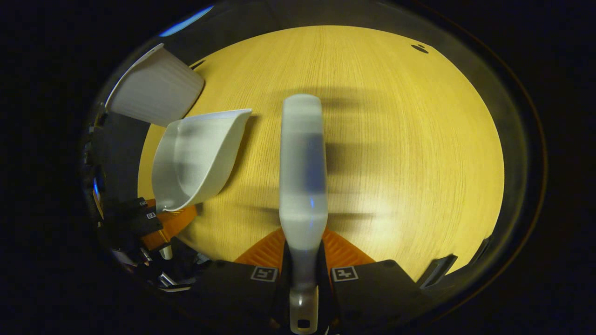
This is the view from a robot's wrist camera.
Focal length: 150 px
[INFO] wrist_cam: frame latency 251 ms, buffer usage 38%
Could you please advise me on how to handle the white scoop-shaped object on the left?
Hold it steady and keep it level so that anything inside doesn't spill out.
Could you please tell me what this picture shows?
It is a wide-angle view from a gripper with orange fingers holding a pale, long-handled tool over a wooden tabletop, with a white scoop-shaped pan and a pale container to the left.
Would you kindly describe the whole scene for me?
A light wooden surface fills most of the round, dark-edged view. A gripper with orange fingers at the bottom holds a long, pale tool that casts soft shadows on the wood. On the left are a white scoop-shaped pan, a pale container and part of another black and orange device.
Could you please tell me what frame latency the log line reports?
The reported frame latency is 251 ms.
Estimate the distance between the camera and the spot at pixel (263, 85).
~20.2 cm
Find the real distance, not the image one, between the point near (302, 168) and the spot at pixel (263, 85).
~19.8 cm
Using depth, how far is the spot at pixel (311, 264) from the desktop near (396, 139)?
~17.1 cm
